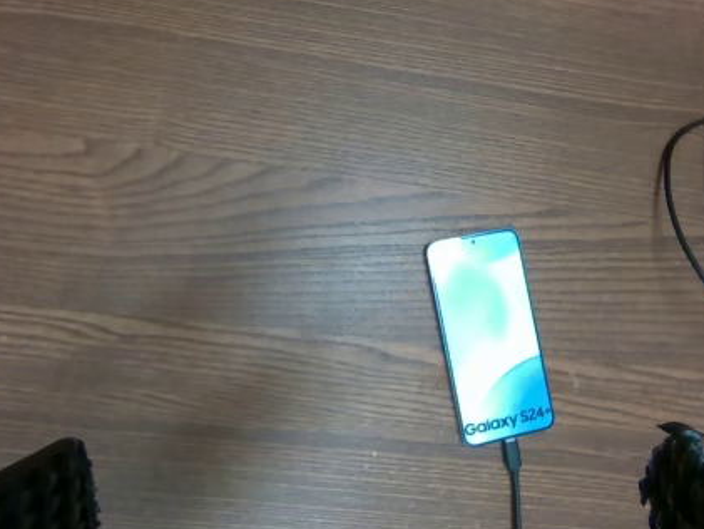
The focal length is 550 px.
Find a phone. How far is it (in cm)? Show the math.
Location: (497, 369)
Endpoints: (471, 235), (510, 438)
Apparent size = √((510 − 471)² + (438 − 235)²) = 207 px
True size ≈ 15.7 cm
Distance = focal length × true size / apparent size = 550 × 15.7 / 207 = 41.7 cm
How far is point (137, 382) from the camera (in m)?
0.382
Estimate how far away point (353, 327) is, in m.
0.408
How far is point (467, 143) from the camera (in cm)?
43.1
